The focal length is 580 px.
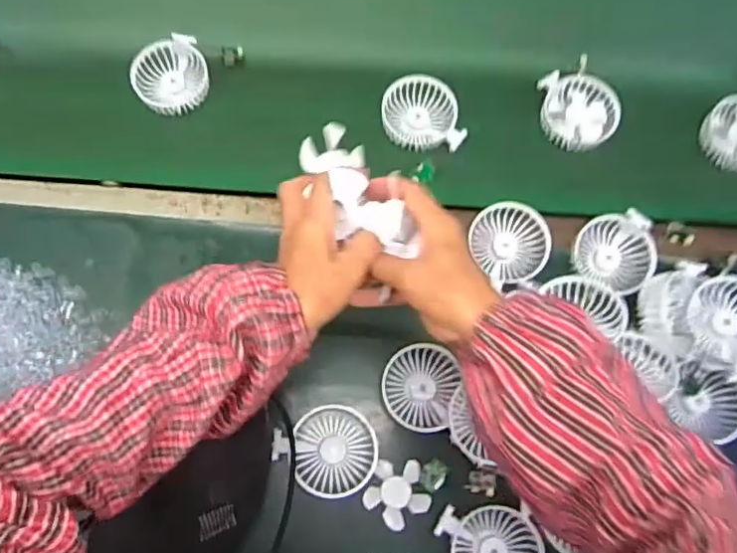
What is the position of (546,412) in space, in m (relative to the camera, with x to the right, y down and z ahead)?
(0.109, 0.083, 0.357)

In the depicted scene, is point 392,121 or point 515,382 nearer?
point 515,382

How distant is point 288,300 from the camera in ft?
1.214

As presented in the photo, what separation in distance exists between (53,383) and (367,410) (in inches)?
13.49

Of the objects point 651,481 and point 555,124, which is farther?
point 555,124

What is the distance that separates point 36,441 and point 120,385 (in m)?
0.052

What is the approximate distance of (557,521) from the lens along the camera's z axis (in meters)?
0.367

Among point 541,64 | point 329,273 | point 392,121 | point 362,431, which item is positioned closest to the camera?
point 329,273

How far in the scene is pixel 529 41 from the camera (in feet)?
2.533

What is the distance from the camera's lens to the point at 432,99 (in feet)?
2.285

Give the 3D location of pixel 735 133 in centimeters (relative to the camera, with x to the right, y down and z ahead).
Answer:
(44.1, -17.2, 71.6)

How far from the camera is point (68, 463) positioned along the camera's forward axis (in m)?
0.315

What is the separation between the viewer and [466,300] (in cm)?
37.1

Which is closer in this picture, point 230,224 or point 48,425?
point 48,425

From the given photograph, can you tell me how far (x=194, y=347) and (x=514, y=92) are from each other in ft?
2.055

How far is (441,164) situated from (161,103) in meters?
0.410

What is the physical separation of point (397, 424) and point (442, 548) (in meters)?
0.128

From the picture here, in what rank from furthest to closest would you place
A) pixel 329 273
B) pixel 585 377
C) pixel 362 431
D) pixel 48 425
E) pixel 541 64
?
pixel 541 64 → pixel 362 431 → pixel 329 273 → pixel 585 377 → pixel 48 425

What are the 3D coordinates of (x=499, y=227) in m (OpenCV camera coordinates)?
(0.147, -0.055, 0.659)

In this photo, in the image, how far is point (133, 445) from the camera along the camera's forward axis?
0.337 metres

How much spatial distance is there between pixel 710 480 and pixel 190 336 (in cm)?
31.9

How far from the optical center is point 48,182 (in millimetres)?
677

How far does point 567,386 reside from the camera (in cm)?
35.6
